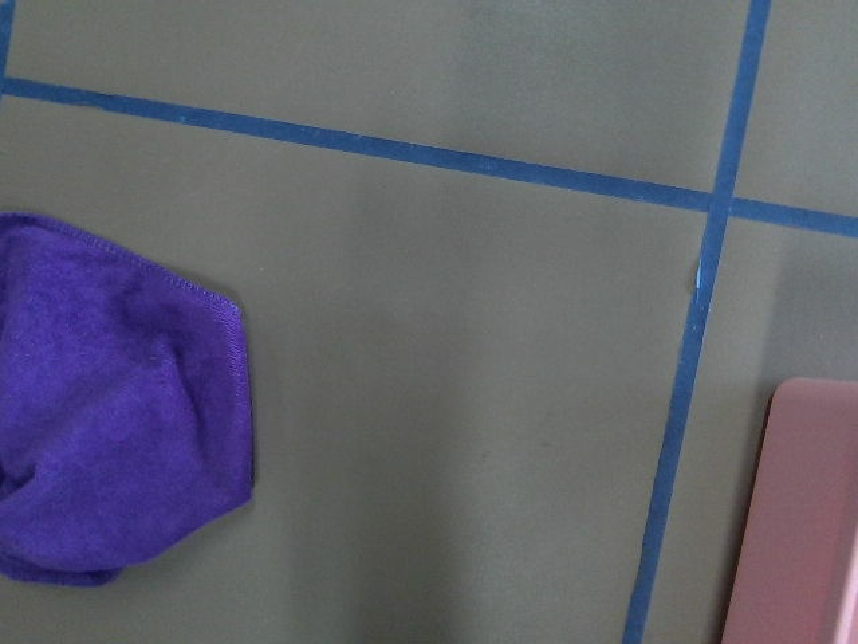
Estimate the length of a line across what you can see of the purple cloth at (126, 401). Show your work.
Physical size ~ 16.5 cm
Endpoints: (126, 251), (126, 565)
Apparent size = 565 - 251 = 314 px
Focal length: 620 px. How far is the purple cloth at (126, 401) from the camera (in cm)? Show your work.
Depth = focal length * physical size / apparent size = 620 * 16.5 / 314 = 32.6 cm
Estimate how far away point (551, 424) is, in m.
0.328
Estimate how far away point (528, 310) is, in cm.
32.7
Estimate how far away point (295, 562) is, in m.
0.342
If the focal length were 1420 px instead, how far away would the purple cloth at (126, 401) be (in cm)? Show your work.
Depth = focal length * physical size / apparent size = 1420 * 16.5 / 314 = 74.6 cm
